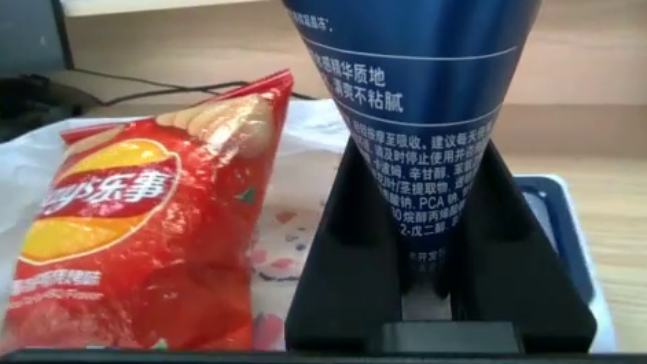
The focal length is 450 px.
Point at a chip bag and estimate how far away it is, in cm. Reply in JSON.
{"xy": [131, 279], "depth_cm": 19.4}
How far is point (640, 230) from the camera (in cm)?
30.9
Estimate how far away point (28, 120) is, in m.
0.67
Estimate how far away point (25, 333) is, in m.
0.18
